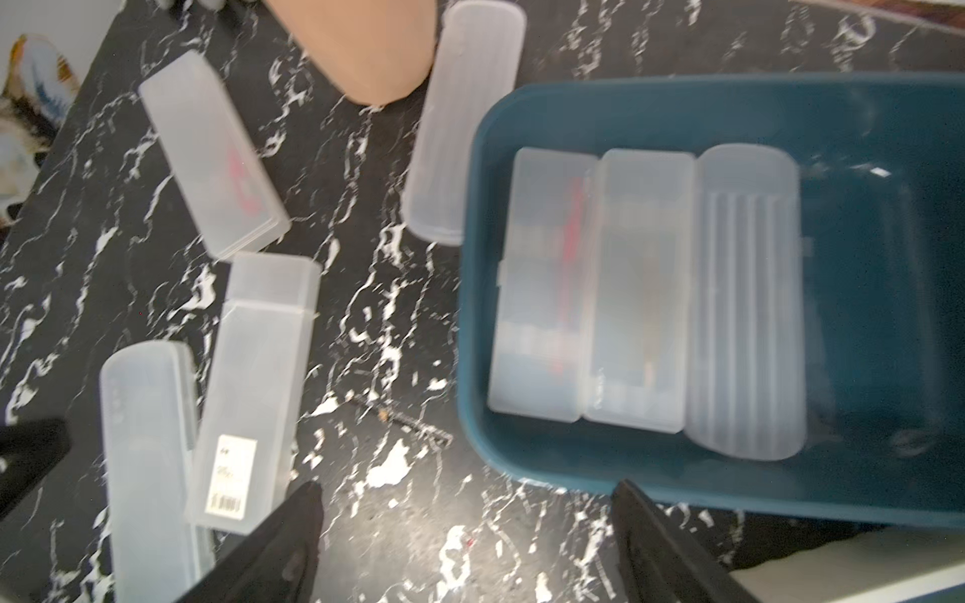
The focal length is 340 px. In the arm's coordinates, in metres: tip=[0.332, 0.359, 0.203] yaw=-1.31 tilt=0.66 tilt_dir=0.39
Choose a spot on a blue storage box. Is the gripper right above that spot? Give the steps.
Blue storage box: pixel (731, 92)
Spot straight below the gripper: (488, 429)
Offset right in the image ≈ 0.168 m
Offset up in the image ≈ 0.209 m
Image right, in the arm's axes = (cos(yaw), sin(yaw)) = (cos(-1.31), sin(-1.31)) = (0.258, -0.966)
Image up, in the arm's axes = (-sin(yaw), cos(yaw)) = (0.966, 0.258)
Move = offset right * image right + offset up * image up = 0.168 * (0.258, -0.966) + 0.209 * (0.966, 0.258) = (0.245, -0.108) m
New position = tip + move = (0.332, 0.359) + (0.245, -0.108) = (0.577, 0.251) m
Length of the move = sqrt(0.245^2 + (-0.108)^2) = 0.268 m
Lined up (within 0.02 m)? 0.268 >= 0.02, so no
